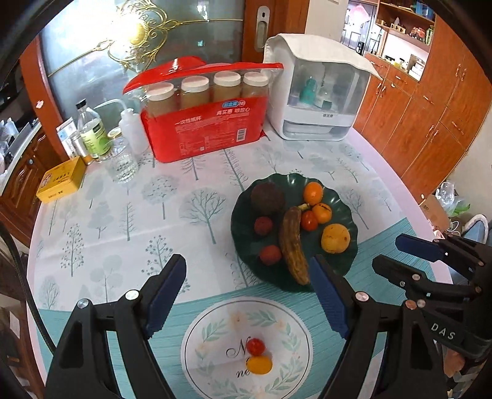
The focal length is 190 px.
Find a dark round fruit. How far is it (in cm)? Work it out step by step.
Pixel: (267, 198)
Edges: (250, 201), (284, 196)
Size in the image = √((284 − 250)² + (201 − 196)²) = 34 px
Actual size ≈ 6.0 cm
Distance from the camera = focal length × actual size ÷ size in the image = 190 × 6.0 ÷ 34 = 33.5 cm
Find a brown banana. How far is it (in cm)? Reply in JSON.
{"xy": [294, 245], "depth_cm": 28.3}
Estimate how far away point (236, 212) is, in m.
0.330
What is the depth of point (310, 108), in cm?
40.6
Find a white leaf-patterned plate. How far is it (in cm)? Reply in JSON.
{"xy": [209, 335], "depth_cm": 23.5}
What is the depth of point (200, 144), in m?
0.413
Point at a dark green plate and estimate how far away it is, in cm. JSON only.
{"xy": [347, 212], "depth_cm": 34.3}
